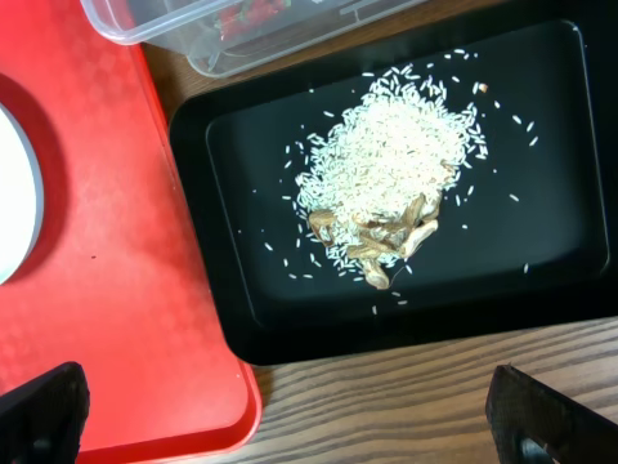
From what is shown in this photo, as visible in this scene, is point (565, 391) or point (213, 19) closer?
point (213, 19)

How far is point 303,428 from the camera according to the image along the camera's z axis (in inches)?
13.23

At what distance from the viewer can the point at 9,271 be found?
33.4 centimetres

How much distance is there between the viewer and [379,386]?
0.319 metres

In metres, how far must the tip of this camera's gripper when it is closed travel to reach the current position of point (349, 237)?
0.208

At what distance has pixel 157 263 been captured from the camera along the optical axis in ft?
1.069

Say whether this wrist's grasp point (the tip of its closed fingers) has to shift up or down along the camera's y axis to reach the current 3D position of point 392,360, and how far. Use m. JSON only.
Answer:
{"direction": "down", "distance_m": 0.061}

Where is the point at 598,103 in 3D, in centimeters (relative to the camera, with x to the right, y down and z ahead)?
(17.5, -7.8, 26.0)

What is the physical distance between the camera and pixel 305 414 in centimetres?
33.3

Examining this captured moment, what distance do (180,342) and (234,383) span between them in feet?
0.182

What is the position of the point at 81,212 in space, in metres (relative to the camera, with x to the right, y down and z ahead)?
(-0.184, -0.016, 0.327)

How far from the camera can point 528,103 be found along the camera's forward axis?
26.8cm

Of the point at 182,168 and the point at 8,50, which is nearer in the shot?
the point at 182,168

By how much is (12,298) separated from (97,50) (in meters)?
0.227

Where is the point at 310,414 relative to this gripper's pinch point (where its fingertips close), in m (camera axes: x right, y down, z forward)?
(0.007, 0.110, 0.238)

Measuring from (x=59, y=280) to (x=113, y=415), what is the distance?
130 mm

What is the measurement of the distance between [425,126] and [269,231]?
0.129 meters

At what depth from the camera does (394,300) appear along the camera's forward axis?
0.305 metres

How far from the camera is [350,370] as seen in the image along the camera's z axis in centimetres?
32.0

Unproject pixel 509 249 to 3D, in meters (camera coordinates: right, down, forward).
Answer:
(0.134, 0.012, 0.287)

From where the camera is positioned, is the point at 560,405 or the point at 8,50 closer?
the point at 560,405

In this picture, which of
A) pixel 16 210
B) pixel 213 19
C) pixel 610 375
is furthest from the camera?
pixel 16 210

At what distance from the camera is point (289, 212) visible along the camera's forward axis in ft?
0.994

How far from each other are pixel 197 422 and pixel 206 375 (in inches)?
1.80

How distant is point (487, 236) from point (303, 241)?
0.413 feet

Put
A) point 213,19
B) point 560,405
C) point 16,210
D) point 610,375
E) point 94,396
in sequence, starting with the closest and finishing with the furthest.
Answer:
point 560,405, point 213,19, point 610,375, point 16,210, point 94,396

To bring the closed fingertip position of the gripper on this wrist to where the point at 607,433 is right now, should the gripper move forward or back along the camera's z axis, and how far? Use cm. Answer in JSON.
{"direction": "back", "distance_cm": 2.9}
